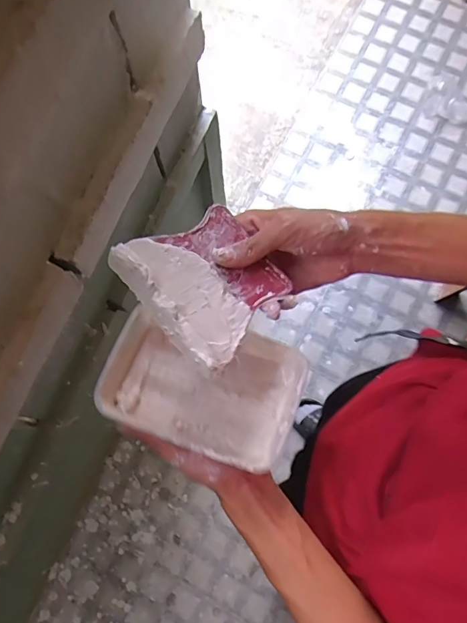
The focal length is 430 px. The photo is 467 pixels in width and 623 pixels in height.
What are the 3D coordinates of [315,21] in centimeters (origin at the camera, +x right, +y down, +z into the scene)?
(32.1, -114.4, 181.9)

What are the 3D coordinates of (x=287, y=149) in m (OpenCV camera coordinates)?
(0.202, -0.610, 1.704)

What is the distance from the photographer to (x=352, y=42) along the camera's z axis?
1.82m

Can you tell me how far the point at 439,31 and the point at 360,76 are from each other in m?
0.38

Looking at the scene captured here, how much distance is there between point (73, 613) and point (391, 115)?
2.11m

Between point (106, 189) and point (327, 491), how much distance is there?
0.56 meters

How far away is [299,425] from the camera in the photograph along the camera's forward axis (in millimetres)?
1412

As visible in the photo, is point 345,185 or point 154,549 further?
point 345,185

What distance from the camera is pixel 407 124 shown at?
1.76 m

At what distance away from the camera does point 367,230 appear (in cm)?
36.5

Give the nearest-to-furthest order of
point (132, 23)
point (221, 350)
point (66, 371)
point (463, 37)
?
point (221, 350) → point (132, 23) → point (66, 371) → point (463, 37)

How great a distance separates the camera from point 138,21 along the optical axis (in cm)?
67.8

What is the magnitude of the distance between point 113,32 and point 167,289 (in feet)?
1.67

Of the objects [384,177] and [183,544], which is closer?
[183,544]

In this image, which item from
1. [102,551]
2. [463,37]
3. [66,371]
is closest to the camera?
[66,371]

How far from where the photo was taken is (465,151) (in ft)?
5.69

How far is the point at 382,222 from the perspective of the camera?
36.8 centimetres

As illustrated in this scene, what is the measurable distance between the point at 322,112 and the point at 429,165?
0.46 meters

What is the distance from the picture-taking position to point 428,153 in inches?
68.54

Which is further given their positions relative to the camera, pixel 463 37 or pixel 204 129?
pixel 463 37

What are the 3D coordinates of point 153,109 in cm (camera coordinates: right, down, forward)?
(-13.9, -34.7, 77.0)

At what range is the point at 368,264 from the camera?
38.1cm

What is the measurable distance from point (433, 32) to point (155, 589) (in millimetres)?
2318
